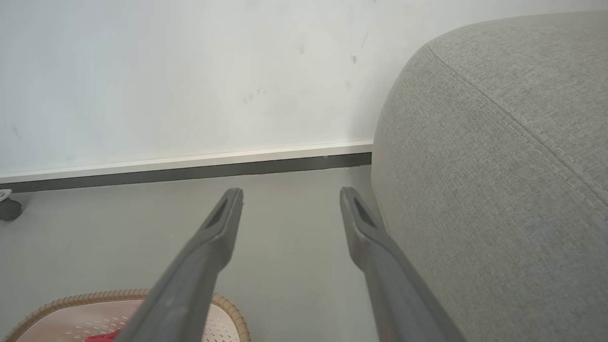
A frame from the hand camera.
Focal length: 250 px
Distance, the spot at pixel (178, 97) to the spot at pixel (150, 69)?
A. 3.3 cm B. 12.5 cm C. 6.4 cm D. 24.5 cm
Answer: C
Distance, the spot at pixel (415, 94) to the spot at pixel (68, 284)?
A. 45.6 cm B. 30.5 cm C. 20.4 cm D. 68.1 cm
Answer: D
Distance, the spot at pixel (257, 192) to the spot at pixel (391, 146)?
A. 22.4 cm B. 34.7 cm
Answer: B
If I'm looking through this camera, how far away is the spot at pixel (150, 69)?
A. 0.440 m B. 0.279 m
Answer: A
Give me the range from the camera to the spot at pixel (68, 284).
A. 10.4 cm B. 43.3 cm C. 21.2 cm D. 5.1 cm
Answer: B
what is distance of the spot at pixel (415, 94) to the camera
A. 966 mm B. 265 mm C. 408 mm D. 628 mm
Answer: B
